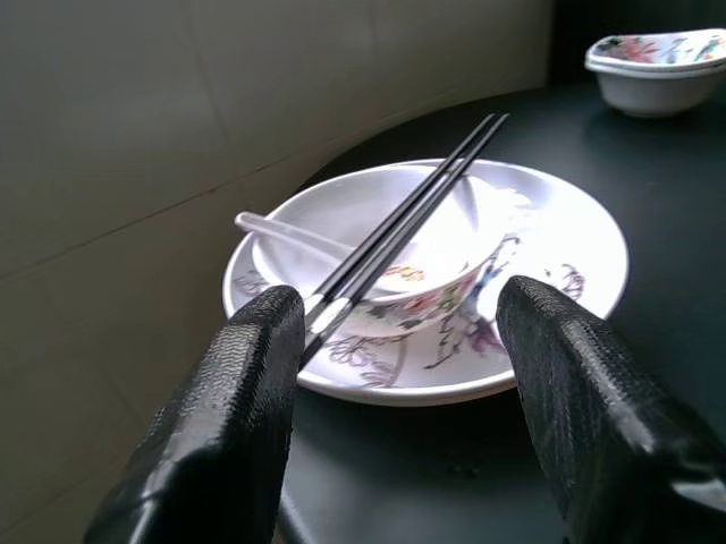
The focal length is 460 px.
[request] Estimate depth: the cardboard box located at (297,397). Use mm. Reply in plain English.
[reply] I don't see the cardboard box anywhere in the frame.
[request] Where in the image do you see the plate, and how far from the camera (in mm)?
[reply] (567,255), 252 millimetres
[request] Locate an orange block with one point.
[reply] This photo doesn't show any orange block.
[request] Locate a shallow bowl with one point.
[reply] (442,243)
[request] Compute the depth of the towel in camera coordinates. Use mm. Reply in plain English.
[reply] I can't spot any towel.
